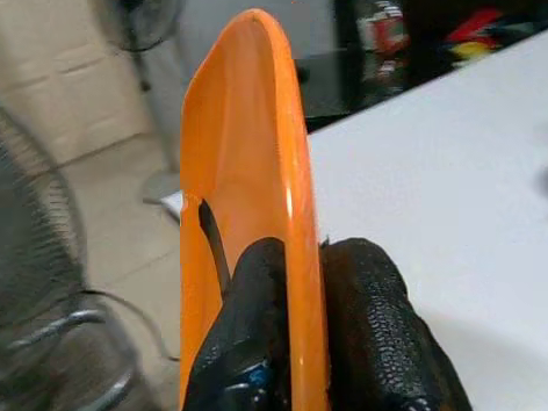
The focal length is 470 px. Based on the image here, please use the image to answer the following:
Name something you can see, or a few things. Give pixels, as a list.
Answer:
- orange plate [267,180]

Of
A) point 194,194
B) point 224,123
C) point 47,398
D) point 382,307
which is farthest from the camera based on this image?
point 47,398

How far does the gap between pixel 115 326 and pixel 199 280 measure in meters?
0.547

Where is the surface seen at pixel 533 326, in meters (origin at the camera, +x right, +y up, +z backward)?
(0.148, -0.069, -0.267)

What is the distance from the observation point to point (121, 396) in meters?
0.600

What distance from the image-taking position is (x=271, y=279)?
7.3 cm

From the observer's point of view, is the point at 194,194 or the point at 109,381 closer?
the point at 194,194

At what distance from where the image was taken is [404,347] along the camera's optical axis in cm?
6.0

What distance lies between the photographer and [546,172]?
0.397 metres

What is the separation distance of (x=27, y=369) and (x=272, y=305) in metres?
0.694

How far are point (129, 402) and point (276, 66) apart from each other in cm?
61.3

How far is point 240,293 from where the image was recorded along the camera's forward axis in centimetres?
7.2

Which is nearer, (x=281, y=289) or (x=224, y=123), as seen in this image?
(x=281, y=289)

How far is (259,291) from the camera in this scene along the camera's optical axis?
0.071 meters

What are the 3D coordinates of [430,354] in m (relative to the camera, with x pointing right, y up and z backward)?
(0.020, -0.020, -0.061)

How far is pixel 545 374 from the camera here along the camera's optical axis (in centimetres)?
24.0

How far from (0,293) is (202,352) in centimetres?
61.6

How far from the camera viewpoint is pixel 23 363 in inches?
24.90
